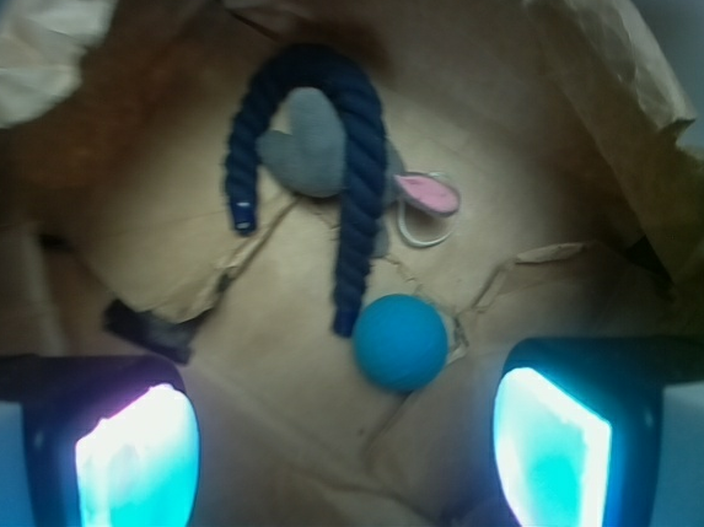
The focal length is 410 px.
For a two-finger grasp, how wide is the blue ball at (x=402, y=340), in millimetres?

Around 41 millimetres across.

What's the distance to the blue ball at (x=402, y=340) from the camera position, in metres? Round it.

The blue ball at (x=402, y=340) sits about 0.16 metres away.

